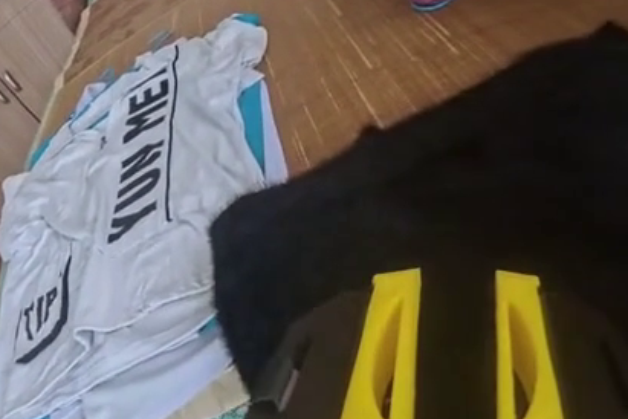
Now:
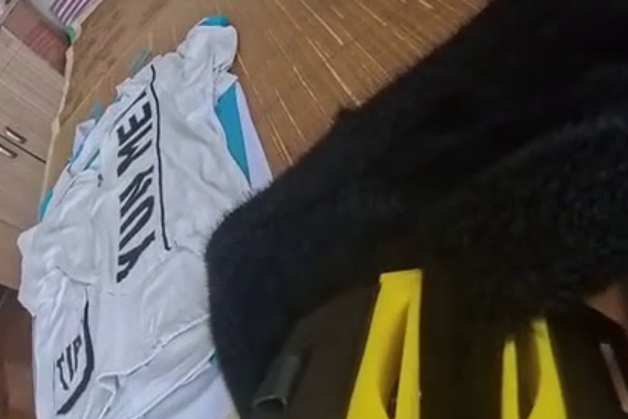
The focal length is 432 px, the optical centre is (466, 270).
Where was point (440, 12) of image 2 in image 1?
[466, 60]
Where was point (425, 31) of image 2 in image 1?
[450, 73]
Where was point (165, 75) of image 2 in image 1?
[189, 58]
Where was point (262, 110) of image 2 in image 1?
[284, 111]
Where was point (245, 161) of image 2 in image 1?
[262, 154]
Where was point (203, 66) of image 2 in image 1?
[232, 58]
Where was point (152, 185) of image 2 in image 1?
[159, 158]
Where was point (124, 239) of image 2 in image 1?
[122, 203]
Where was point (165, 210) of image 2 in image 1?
[172, 183]
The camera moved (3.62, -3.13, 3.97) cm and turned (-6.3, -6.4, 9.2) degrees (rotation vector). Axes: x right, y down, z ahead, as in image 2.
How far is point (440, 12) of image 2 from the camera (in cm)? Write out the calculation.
Match in image 1: (466, 60)
Lens distortion: too large to triangulate
Depth: about 44.3 cm
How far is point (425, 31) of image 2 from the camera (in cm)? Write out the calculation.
Match in image 1: (450, 73)
Lens distortion: too large to triangulate
Depth: about 43.7 cm
